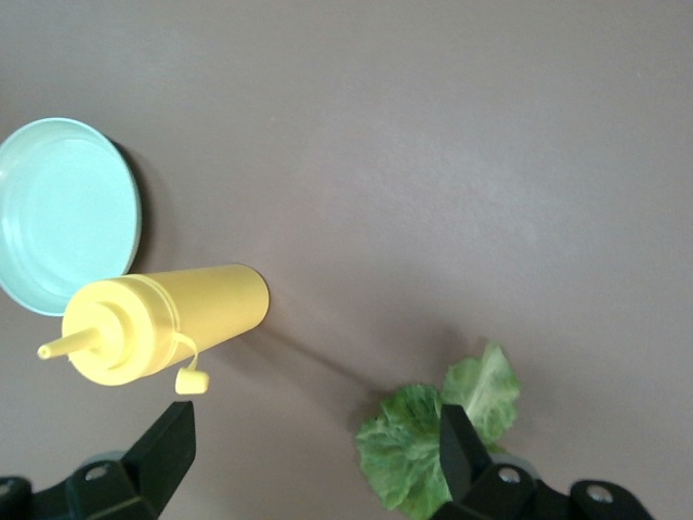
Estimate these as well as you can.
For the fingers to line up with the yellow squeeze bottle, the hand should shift 0.110 metres left.
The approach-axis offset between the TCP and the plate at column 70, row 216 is 0.286 metres.
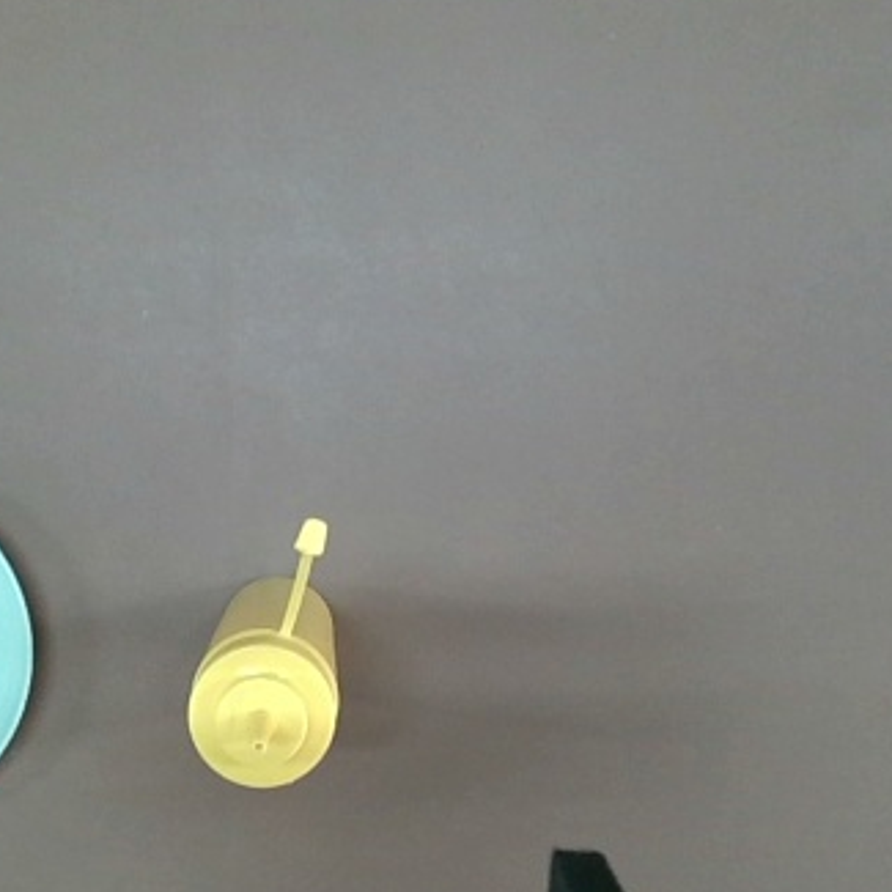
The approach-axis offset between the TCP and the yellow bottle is 0.261 metres.
